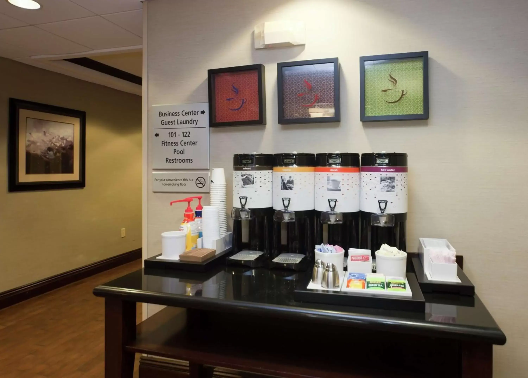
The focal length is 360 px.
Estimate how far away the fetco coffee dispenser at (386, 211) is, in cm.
136.6
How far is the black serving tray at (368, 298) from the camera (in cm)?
103.8
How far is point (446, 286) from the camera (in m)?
1.141
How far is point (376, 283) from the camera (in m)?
1.084
